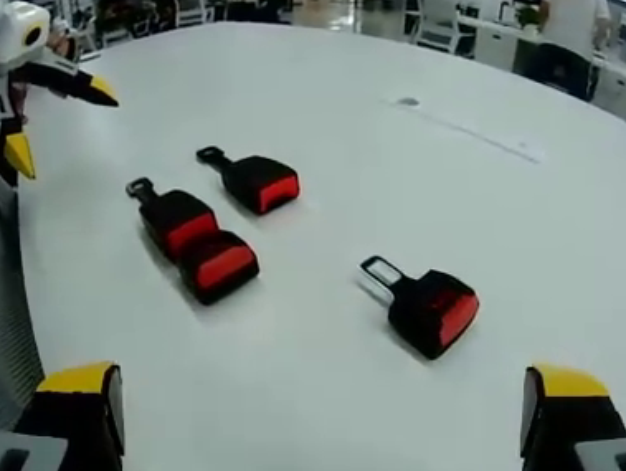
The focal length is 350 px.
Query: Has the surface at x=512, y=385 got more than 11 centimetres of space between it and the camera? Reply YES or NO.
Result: YES
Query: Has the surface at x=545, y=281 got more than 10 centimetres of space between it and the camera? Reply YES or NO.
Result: YES
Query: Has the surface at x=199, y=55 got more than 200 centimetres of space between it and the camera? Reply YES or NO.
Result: NO
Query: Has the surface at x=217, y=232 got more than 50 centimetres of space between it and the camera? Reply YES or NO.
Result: NO
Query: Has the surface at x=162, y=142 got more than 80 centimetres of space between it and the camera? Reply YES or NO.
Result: NO
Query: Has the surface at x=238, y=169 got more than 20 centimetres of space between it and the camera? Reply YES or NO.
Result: YES
